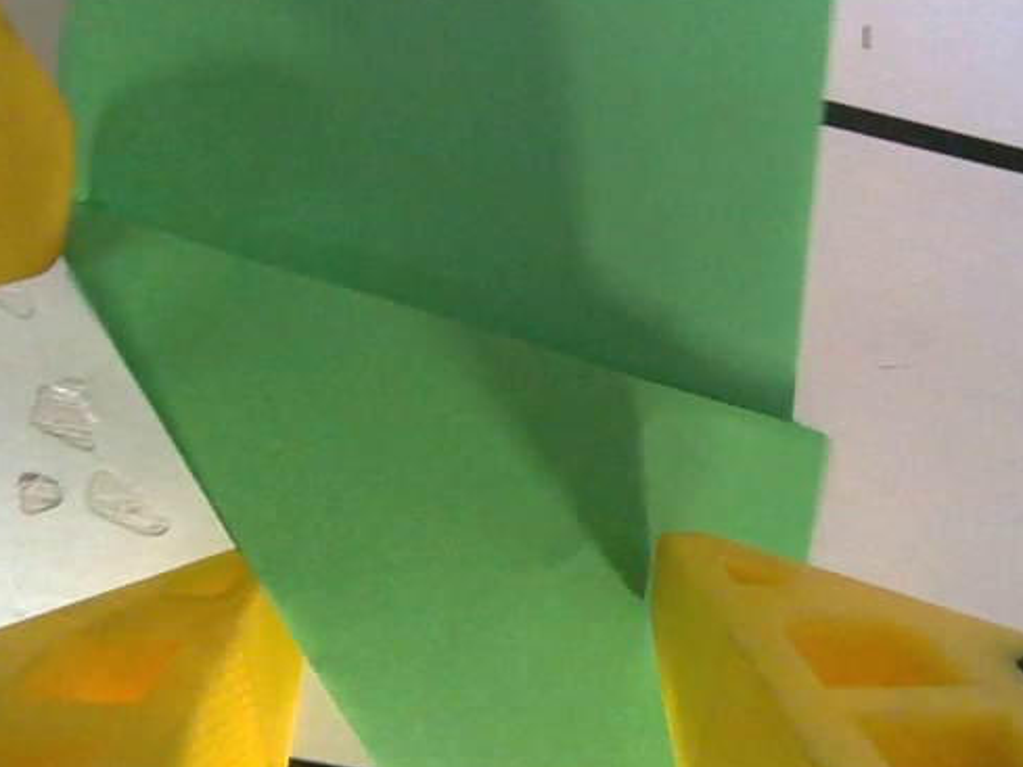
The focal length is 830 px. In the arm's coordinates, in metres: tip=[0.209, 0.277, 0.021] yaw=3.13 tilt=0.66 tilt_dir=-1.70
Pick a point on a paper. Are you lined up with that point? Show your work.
Paper: at (461, 189)
Going straight down, the gripper lands at: (477, 584)
Error right in the picture ≈ -0.001 m
Error up in the picture ≈ 0.049 m
Picture right, in the arm's axes = (cos(yaw), sin(yaw)) = (cos(3.13), sin(3.13)) = (-1.000, 0.012)
Picture up, in the arm's axes = (-sin(yaw), cos(yaw)) = (-0.012, -1.000)
Move = error right × picture right + error up × picture up = -0.001 × (-1.000, 0.012) + 0.049 × (-0.012, -1.000) = (0.000, -0.049) m
New position = tip + move = (0.209, 0.277) + (0.000, -0.049) = (0.209, 0.228) m
Distance to move = √(0.000² + (-0.049)²) = 0.049 m
Lined up (within 0.02 m)? 0.049 ≥ 0.02, so no
